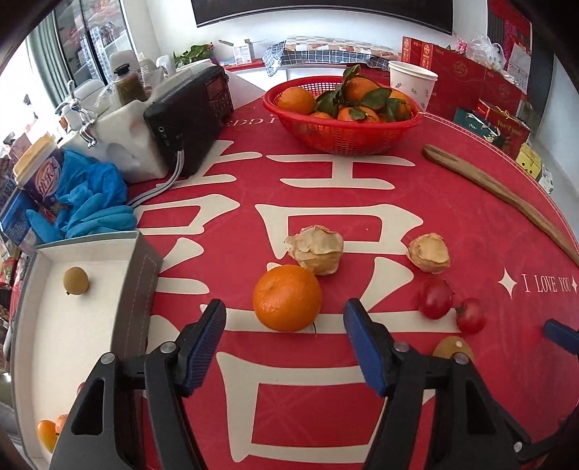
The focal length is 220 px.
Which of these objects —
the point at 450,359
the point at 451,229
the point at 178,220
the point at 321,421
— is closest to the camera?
the point at 450,359

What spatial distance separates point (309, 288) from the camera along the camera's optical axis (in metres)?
0.106

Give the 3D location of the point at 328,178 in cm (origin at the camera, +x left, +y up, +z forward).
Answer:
(-3.9, 6.1, 18.6)

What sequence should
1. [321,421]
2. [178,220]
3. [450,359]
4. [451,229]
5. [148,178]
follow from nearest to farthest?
[450,359] → [321,421] → [451,229] → [178,220] → [148,178]

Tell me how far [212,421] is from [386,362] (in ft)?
0.329

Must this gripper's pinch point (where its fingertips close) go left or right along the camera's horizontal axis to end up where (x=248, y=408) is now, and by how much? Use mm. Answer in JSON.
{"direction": "left", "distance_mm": 19}

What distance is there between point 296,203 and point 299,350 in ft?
0.360

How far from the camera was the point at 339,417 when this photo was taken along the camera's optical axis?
9.0 cm

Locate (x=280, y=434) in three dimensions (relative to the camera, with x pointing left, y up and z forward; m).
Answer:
(0.002, -0.100, 0.088)

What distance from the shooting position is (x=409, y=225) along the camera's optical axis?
15.1 cm

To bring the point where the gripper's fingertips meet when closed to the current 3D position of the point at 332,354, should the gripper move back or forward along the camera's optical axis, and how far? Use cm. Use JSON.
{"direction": "back", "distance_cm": 2.0}

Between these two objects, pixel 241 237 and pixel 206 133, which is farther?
pixel 206 133

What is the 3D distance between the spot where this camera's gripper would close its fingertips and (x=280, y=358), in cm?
3.3

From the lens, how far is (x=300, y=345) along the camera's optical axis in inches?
4.54

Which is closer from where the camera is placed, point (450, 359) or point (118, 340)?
point (450, 359)

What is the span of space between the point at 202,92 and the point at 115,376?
0.848 feet

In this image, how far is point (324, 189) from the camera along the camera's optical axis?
17.9cm

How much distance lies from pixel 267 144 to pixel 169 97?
0.119 metres

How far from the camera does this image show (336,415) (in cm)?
9.1

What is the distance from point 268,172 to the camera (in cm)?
19.8

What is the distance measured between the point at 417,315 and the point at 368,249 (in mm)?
56

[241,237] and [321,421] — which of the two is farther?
[241,237]

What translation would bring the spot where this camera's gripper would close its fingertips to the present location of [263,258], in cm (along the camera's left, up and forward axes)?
(1.3, 2.7, 1.8)

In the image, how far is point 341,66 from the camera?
992mm

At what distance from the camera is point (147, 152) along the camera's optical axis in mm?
178

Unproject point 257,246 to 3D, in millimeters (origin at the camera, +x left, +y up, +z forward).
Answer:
(18, 1, 155)

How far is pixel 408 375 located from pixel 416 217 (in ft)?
0.438
